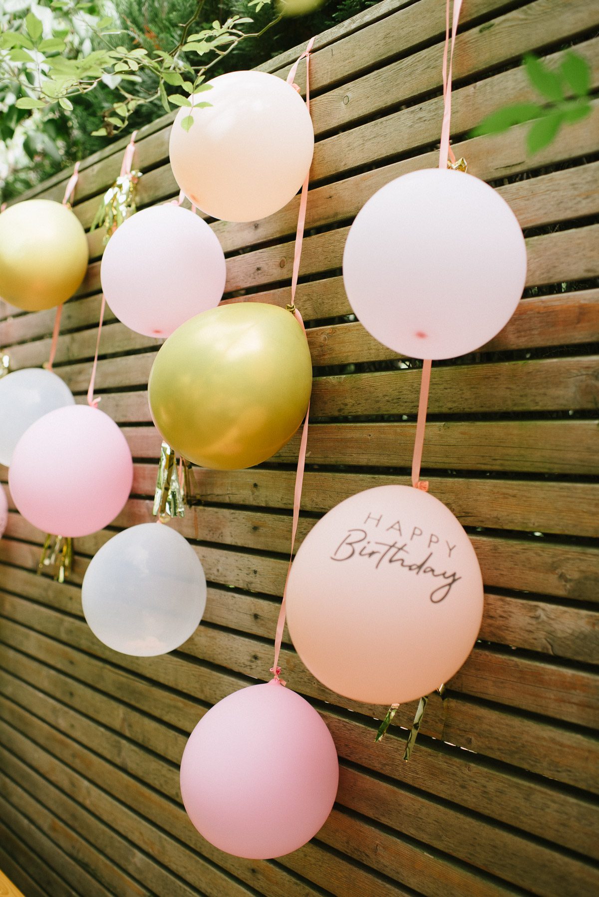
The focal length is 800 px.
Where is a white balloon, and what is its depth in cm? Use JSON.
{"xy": [435, 264], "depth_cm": 101.1}
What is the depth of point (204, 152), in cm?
123.9
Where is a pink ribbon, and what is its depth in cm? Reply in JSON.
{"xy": [297, 316], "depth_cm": 137.4}
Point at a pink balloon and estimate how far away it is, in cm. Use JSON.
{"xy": [385, 595], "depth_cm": 100.9}
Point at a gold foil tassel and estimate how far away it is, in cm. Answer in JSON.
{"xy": [168, 486], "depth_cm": 158.0}
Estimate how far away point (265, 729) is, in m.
1.175
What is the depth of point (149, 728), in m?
1.735
